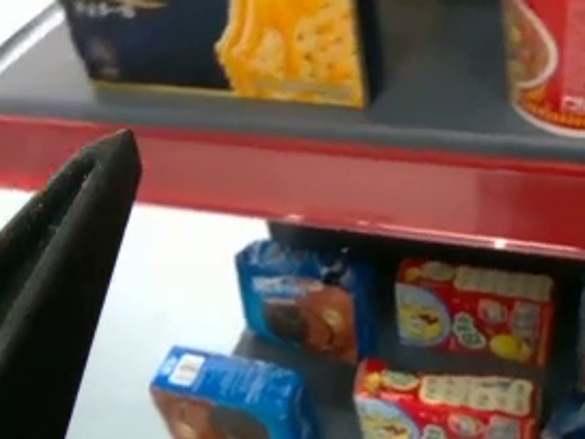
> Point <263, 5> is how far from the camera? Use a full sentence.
The distance between the lens and point <263, 5> is 284mm.
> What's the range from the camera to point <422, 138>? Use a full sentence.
Point <422, 138> lies at roughly 284mm from the camera.
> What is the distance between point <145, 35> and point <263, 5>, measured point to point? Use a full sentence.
From point <145, 35> to point <263, 5> it is 61mm.
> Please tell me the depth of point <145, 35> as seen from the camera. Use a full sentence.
From where the picture was taken, point <145, 35> is about 314mm away.
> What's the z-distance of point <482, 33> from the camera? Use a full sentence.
The scene depth at point <482, 33> is 332mm.
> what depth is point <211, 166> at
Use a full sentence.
Measured from the camera, point <211, 166> is 319mm away.
